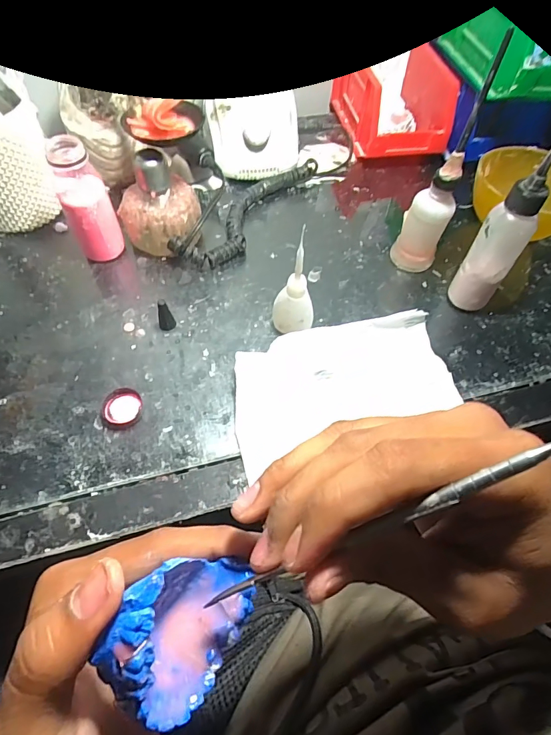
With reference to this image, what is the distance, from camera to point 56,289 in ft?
1.291

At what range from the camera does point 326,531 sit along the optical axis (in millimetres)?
131

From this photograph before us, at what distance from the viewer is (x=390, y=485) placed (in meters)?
0.128

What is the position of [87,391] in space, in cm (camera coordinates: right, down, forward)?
(-15.3, 2.0, 33.9)

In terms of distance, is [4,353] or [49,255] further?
[49,255]

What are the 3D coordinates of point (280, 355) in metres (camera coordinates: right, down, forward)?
(0.004, -0.010, 0.341)

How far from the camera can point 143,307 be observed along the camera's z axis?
1.264 feet

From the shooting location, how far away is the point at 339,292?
1.335 feet

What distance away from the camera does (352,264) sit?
1.398 feet

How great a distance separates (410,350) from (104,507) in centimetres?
27.4

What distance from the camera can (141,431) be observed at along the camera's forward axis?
323mm

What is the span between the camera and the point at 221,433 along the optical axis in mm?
325

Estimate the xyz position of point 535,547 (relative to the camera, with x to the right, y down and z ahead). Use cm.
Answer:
(8.7, 6.0, 13.9)

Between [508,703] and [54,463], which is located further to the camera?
[54,463]

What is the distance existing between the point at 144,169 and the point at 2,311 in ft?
0.591

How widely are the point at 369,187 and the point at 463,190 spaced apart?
0.108 m

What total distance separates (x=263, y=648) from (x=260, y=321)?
25.4 cm

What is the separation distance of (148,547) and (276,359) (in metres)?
0.190

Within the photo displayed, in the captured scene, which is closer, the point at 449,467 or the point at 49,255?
the point at 449,467

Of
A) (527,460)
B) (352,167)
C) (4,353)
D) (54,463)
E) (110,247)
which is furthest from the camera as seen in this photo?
(352,167)

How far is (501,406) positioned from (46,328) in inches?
15.76

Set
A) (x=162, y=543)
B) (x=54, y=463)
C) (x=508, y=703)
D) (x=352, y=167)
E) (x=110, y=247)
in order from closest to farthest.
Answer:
(x=162, y=543)
(x=508, y=703)
(x=54, y=463)
(x=110, y=247)
(x=352, y=167)

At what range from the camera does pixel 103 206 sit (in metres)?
0.372
